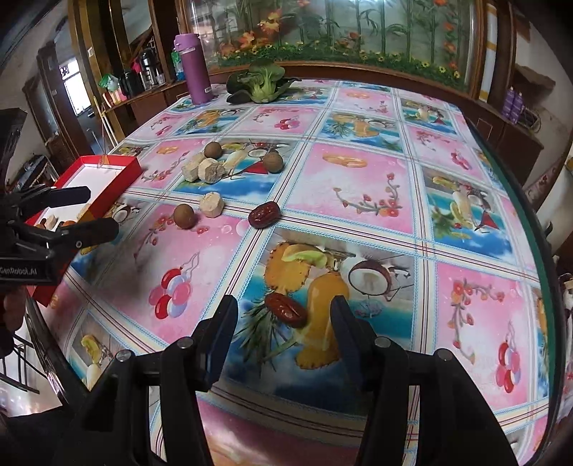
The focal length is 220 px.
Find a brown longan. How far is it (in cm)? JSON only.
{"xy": [184, 216], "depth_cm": 18.7}
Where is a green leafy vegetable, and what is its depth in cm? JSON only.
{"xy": [260, 84], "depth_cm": 36.6}
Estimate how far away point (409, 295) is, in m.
0.141
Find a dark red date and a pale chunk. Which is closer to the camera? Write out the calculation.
Dark red date: pixel (287, 310), depth ~ 13.3 cm
Pale chunk: pixel (212, 204), depth ~ 19.7 cm
Depths: 13.3 < 19.7
Answer: dark red date
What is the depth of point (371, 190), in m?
0.211
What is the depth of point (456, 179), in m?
0.218
